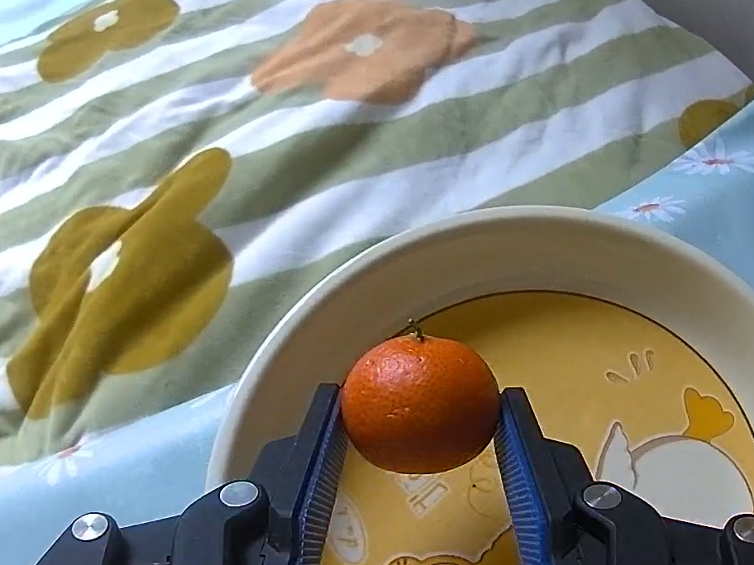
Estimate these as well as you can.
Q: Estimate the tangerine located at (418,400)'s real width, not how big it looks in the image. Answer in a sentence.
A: The tangerine located at (418,400) is roughly 3.4cm across.
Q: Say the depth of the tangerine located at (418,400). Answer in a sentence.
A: From the viewpoint of this photo, the tangerine located at (418,400) is 10.1cm away.
